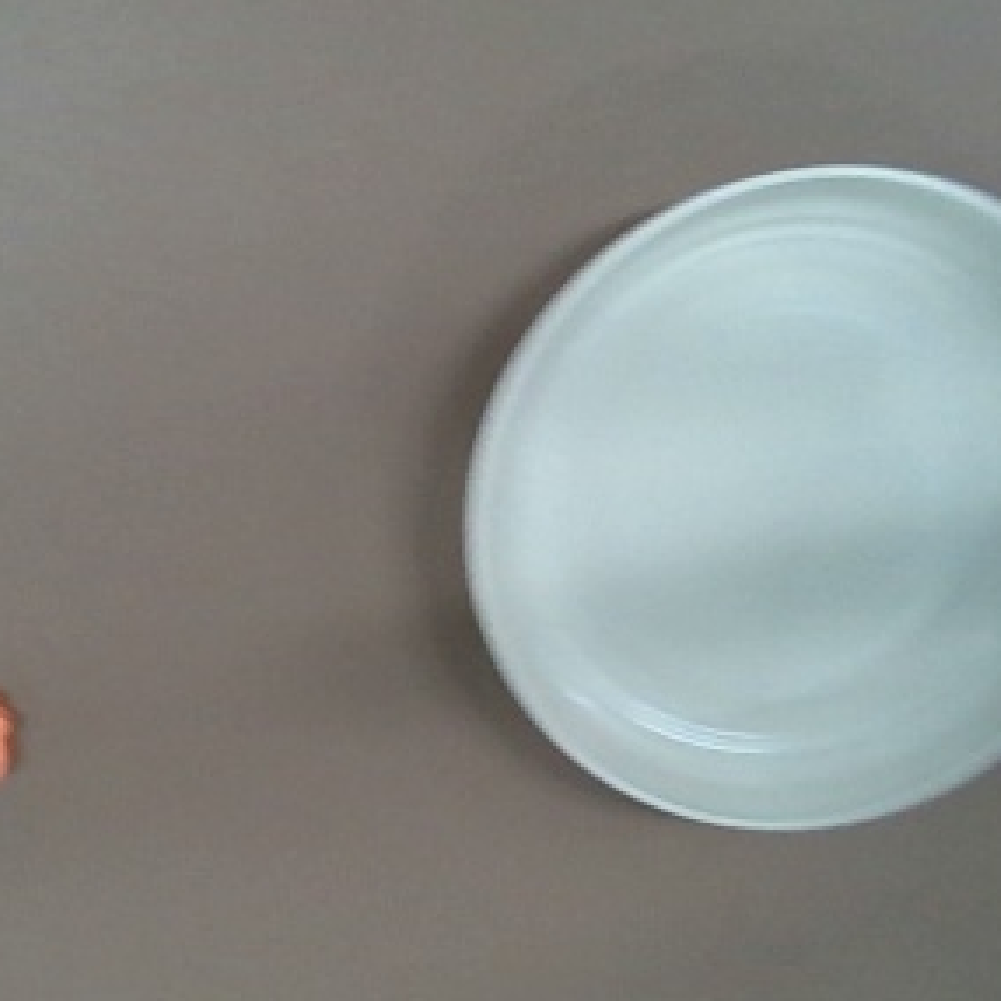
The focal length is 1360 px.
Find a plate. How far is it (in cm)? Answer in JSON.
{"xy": [810, 491], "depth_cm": 40.9}
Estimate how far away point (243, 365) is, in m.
0.403
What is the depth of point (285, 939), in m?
0.457
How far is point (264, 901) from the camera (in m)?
0.453
